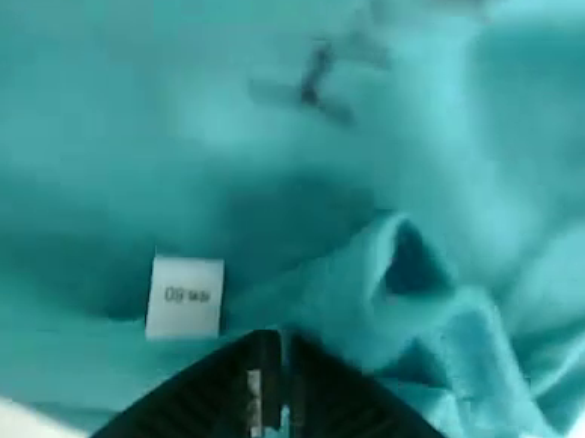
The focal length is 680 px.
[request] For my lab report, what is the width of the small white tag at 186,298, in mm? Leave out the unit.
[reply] 15
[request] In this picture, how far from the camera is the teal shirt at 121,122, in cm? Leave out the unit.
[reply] 13.1
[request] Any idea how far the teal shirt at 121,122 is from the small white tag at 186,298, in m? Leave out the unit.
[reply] 0.037
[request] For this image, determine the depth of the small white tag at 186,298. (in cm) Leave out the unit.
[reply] 14.0
